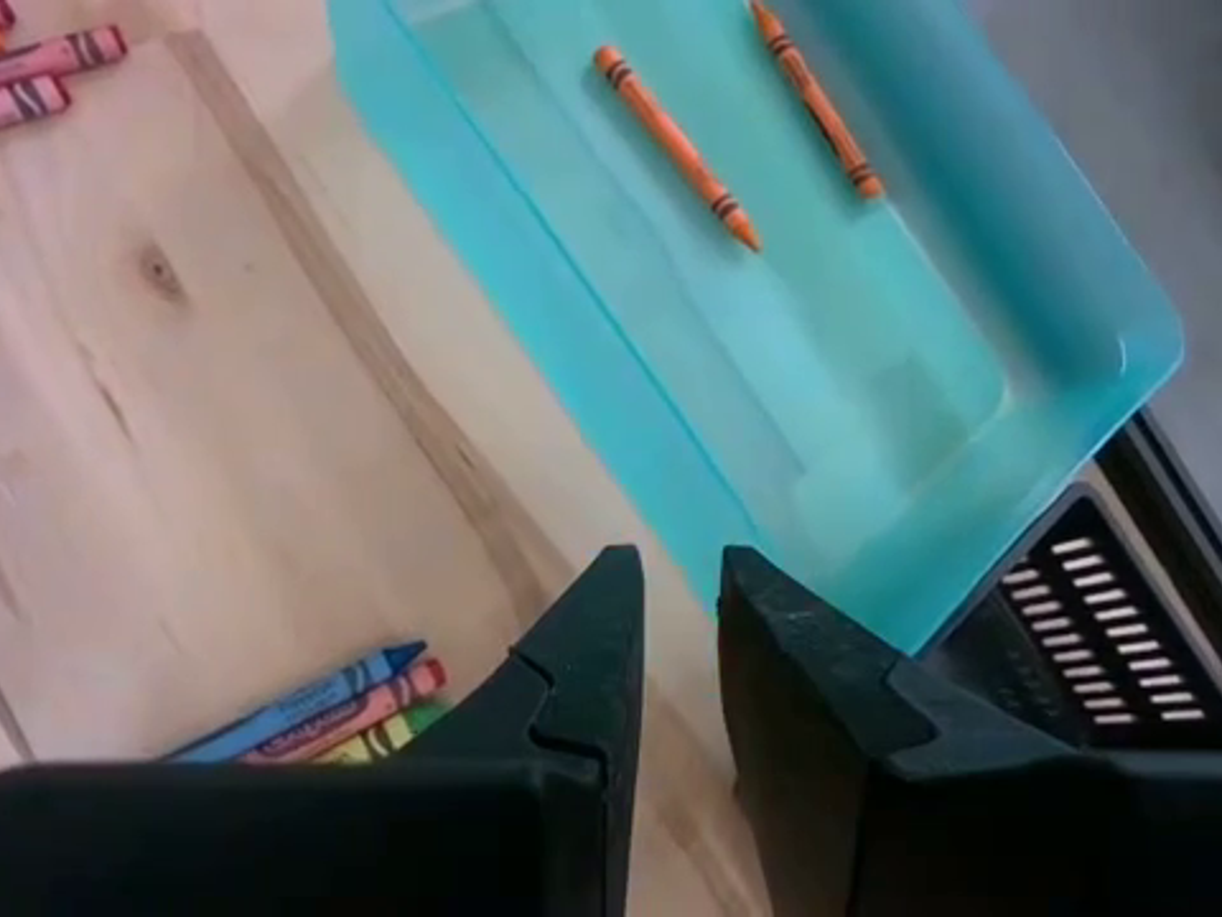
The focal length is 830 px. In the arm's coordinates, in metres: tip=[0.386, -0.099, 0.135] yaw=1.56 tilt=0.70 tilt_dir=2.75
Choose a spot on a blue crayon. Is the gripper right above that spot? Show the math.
Blue crayon: pixel (385, 663)
Where the gripper would land: (507, 645)
Offset right in the image ≈ -0.034 m
Offset up in the image ≈ -0.006 m
Image right, in the arm's axes = (cos(yaw), sin(yaw)) = (cos(1.56), sin(1.56)) = (0.011, 1.000)
Image up, in the arm's axes = (-sin(yaw), cos(yaw)) = (-1.000, 0.011)
Move = offset right × image right + offset up × image up = -0.034 × (0.011, 1.000) + (-0.006) × (-1.000, 0.011) = (0.006, -0.034) m
Goal = tip + move = (0.386, -0.099) + (0.006, -0.034) = (0.392, -0.133) m
Distance to move = √(0.006² + (-0.034)²) = 0.035 m
Lined up (within 0.02 m)? 0.035 ≥ 0.02, so no
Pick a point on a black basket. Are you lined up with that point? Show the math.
Black basket: pixel (1070, 648)
Where the gripper would land: (507, 645)
Offset right in the image ≈ 0.201 m
Offset up in the image ≈ 0.002 m
Image right, in the arm's axes = (cos(yaw), sin(yaw)) = (cos(1.56), sin(1.56)) = (0.011, 1.000)
Image up, in the arm's axes = (-sin(yaw), cos(yaw)) = (-1.000, 0.011)
Move = offset right × image right + offset up × image up = 0.201 × (0.011, 1.000) + 0.002 × (-1.000, 0.011) = (0.000, 0.201) m
Goal = tip + move = (0.386, -0.099) + (0.000, 0.201) = (0.386, 0.102) m
Distance to move = √(0.000² + 0.201²) = 0.201 m
Lined up (within 0.02 m)? 0.201 ≥ 0.02, so no
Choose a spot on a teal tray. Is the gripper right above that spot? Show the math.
Teal tray: pixel (843, 396)
Where the gripper would land: (507, 645)
Offset right in the image ≈ 0.122 m
Offset up in the image ≈ 0.091 m
Image right, in the arm's axes = (cos(yaw), sin(yaw)) = (cos(1.56), sin(1.56)) = (0.011, 1.000)
Image up, in the arm's axes = (-sin(yaw), cos(yaw)) = (-1.000, 0.011)
Move = offset right × image right + offset up × image up = 0.122 × (0.011, 1.000) + 0.091 × (-1.000, 0.011) = (-0.090, 0.123) m
Goal = tip + move = (0.386, -0.099) + (-0.090, 0.123) = (0.296, 0.024) m
Distance to move = √((-0.090)² + 0.123²) = 0.152 m
Lined up (within 0.02 m)? 0.152 ≥ 0.02, so no
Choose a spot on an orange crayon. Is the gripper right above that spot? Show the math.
Orange crayon: pixel (612, 64)
Where the gripper would land: (507, 645)
Offset right in the image ≈ 0.027 m
Offset up in the image ≈ 0.200 m
Image right, in the arm's axes = (cos(yaw), sin(yaw)) = (cos(1.56), sin(1.56)) = (0.011, 1.000)
Image up, in the arm's axes = (-sin(yaw), cos(yaw)) = (-1.000, 0.011)
Move = offset right × image right + offset up × image up = 0.027 × (0.011, 1.000) + 0.200 × (-1.000, 0.011) = (-0.200, 0.029) m
Goal = tip + move = (0.386, -0.099) + (-0.200, 0.029) = (0.186, -0.070) m
Distance to move = √((-0.200)² + 0.029²) = 0.202 m
Lined up (within 0.02 m)? 0.202 ≥ 0.02, so no
